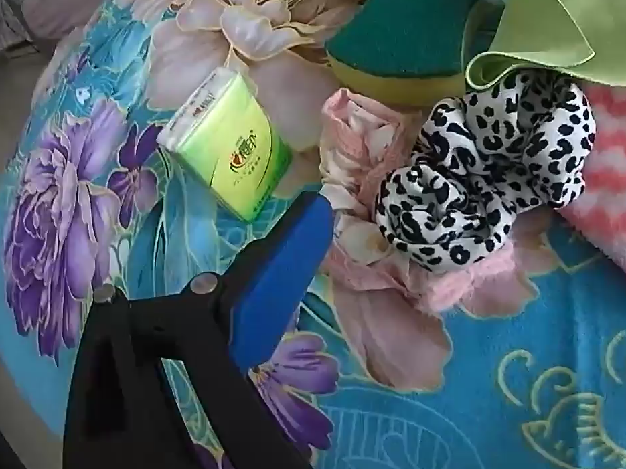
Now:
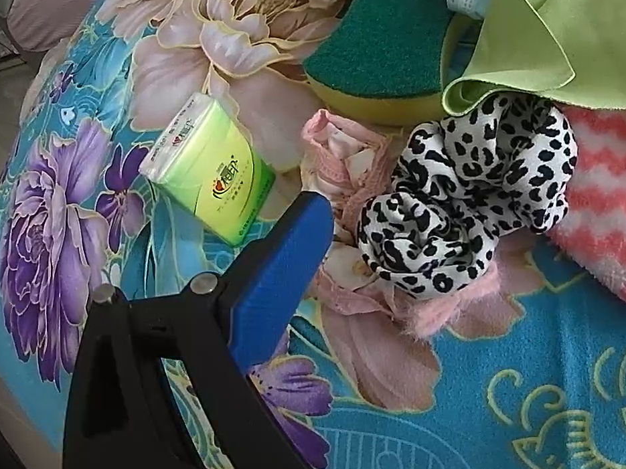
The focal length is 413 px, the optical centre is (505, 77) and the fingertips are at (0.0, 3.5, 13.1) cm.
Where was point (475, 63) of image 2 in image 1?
[497, 44]
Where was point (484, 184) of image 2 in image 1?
[503, 159]
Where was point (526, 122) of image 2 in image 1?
[546, 101]
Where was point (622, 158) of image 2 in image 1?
out of view
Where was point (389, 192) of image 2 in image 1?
[408, 165]
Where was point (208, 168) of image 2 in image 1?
[227, 140]
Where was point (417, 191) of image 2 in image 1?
[437, 164]
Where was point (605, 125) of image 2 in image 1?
[621, 109]
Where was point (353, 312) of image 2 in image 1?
[365, 288]
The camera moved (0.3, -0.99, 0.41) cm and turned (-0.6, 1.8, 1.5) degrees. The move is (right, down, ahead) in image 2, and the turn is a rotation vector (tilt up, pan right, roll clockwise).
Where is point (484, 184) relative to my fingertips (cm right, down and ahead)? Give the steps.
Same point in image 1: (503, 159)
Lens distortion: small
Corrected for the turn = (503, 159) rotated by (0.6, -1.8, -1.5) degrees = (492, 155)
Parallax in y = 155 - 184 = -29 px
Pixels from centre = 155 - 77 = 78 px
Depth = (focal length * move down - pixels from centre * move ahead) / parallax = (413 * (-0.99) - 78 * 0.41) / (-29) = (-408.87 - 31.98) / (-29) = -440.85 / (-29) = 15.2 cm
Right of the camera = (x - centre x) * depth / focal length = (484 - 505) * 15.2 / 413 = -0.8 cm
Down from the camera = (y - centre y) * depth / focal length = (184 - 77) * 15.2 / 413 = 3.9 cm
From the fingertips = (right, down, depth) - fingertips = (-0.8, 3.9, 15.2) - (0.0, 3.5, 13.1) = (-0.8, 0.4, 2.1) cm
Is that point where the fingertips would close? no
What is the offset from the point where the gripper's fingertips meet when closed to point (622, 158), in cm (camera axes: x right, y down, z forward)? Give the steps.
Same point in image 1: out of view, so can't triangulate
Depth: about 16.3 cm
Right of the camera: about 4.8 cm
Down from the camera: about 3.3 cm
From the fingertips = (right, down, depth) - fingertips = (4.8, 3.3, 16.3) - (0.0, 3.5, 13.1) = (4.8, -0.2, 3.2) cm
Is that point where the fingertips would close? no
